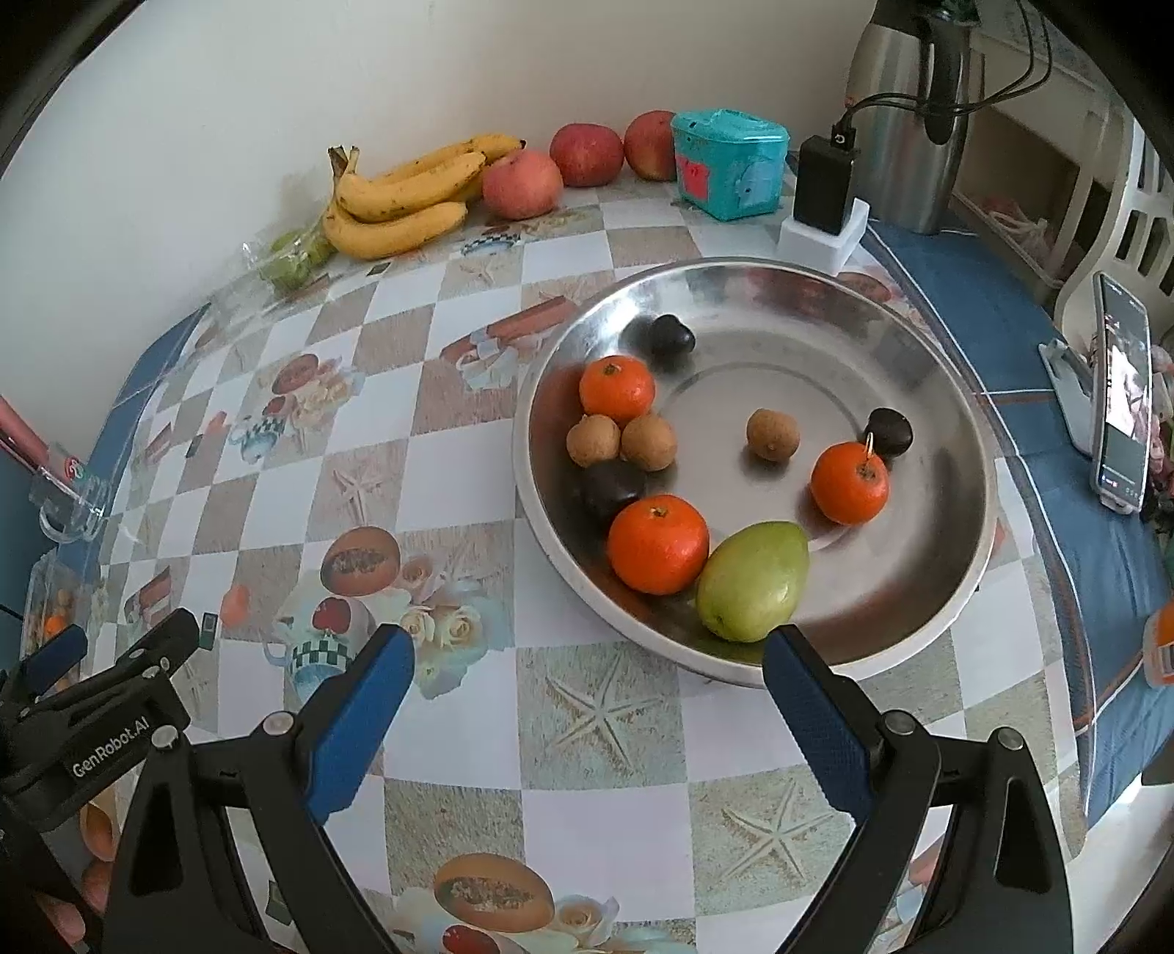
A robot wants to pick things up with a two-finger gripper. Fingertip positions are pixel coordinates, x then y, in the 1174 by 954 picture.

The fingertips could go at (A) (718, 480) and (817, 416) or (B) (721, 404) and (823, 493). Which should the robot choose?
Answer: A

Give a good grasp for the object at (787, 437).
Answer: [[765, 501], [775, 398]]

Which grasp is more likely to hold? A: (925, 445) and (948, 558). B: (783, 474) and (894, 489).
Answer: B

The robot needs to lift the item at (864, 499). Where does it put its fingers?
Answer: [[794, 456], [890, 534]]

